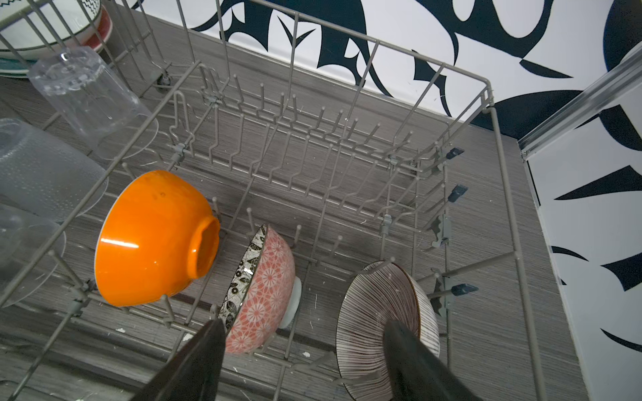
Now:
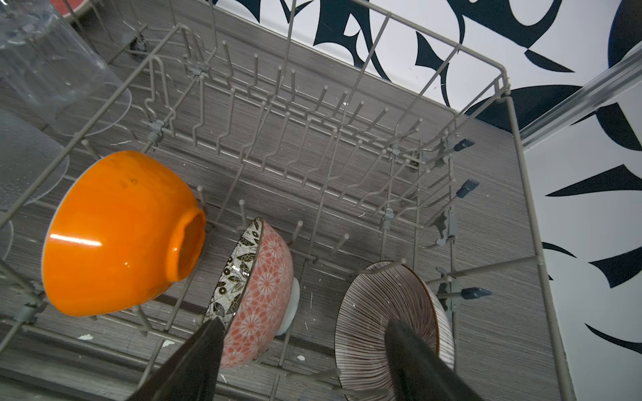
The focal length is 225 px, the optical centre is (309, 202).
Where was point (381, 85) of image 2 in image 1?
[377, 101]
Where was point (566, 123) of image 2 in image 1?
[570, 127]
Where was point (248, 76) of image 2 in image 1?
[257, 100]
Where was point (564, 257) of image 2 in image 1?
[575, 261]
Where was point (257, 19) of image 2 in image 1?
[265, 49]
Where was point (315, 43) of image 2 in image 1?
[318, 66]
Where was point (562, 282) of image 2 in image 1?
[575, 286]
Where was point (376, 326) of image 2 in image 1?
[373, 323]
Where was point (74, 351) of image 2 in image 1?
[110, 342]
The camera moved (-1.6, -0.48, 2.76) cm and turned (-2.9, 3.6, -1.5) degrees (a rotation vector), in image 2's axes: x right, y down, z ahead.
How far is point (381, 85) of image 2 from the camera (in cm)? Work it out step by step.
In image 1: (377, 101)
Lens distortion: small, but non-square pixels can throw off triangulation
Depth ≈ 46.5 cm
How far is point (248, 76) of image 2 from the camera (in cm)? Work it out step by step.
In image 1: (257, 100)
Lens distortion: small, but non-square pixels can throw off triangulation
Depth ≈ 39.1 cm
